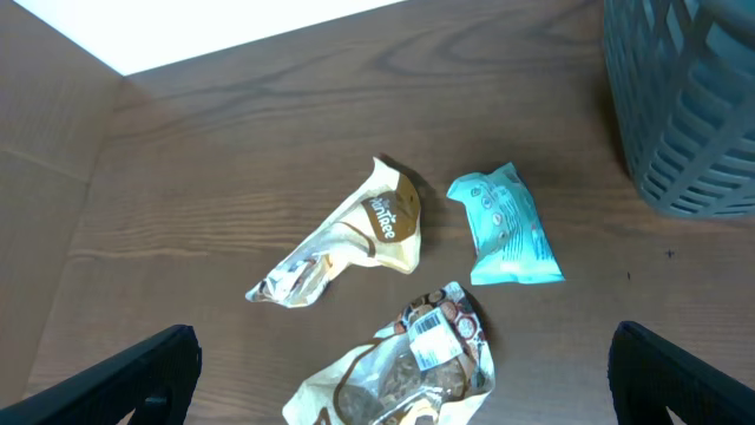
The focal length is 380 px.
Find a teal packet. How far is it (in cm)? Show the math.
Pixel: (514, 254)
Edges: (488, 175), (518, 283)
Size in pixels = √((518 - 488)² + (283 - 175)²) = 112 px
True size ≈ 10.3 cm
Depth = focal length × true size / size in pixels = 380 × 10.3 / 112 = 34.9 cm
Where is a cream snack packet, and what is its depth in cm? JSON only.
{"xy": [366, 236], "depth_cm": 37.7}
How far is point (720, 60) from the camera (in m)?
0.154
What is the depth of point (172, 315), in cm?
49.4
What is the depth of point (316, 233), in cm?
42.1
